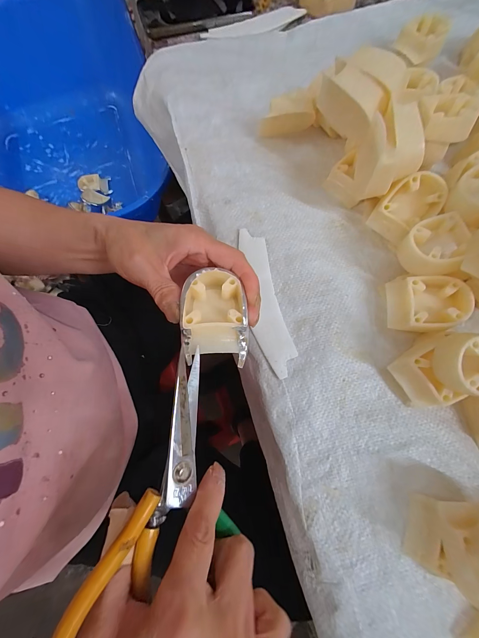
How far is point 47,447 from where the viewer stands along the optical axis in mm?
196

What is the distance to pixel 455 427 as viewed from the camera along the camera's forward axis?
0.227 meters

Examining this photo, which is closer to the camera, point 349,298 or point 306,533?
point 306,533

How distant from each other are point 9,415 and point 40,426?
3.0 centimetres

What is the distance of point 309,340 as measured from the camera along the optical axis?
0.249 m

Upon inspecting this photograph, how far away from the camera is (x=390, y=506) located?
21.1 centimetres

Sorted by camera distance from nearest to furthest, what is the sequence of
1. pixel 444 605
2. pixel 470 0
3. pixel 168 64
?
pixel 444 605 < pixel 168 64 < pixel 470 0

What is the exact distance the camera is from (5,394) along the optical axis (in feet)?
0.567

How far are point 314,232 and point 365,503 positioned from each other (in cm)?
25.9

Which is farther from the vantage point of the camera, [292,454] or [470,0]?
[470,0]

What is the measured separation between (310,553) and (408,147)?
0.347 metres

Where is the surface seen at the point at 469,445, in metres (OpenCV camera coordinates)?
(0.200, 0.110, 0.223)

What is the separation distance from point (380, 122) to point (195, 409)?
273 mm

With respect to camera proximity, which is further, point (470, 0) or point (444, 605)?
point (470, 0)

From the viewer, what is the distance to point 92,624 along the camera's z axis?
12.2cm

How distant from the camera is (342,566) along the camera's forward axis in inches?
7.86

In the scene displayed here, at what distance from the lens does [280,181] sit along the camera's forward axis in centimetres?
30.1

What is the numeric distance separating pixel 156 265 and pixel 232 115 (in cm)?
26.4

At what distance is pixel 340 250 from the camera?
0.277 meters

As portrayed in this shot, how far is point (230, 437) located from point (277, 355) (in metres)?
0.581

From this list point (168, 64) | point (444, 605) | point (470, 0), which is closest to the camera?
point (444, 605)

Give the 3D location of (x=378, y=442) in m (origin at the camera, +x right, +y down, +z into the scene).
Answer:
(0.121, 0.108, 0.225)

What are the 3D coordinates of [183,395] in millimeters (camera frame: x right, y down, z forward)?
(-36, 49, 164)
